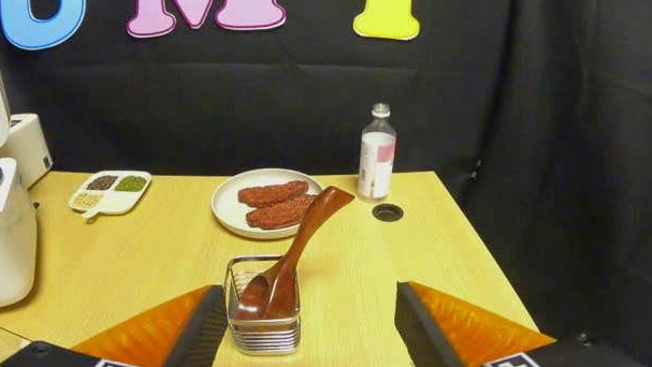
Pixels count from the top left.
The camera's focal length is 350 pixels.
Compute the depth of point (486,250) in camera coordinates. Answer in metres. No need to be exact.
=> 0.52 m
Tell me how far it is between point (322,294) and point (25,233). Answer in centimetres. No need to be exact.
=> 46 cm
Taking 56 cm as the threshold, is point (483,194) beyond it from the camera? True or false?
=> True
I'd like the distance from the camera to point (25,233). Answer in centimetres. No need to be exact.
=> 37 cm
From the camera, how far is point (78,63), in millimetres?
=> 609 mm
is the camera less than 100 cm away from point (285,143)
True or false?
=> True
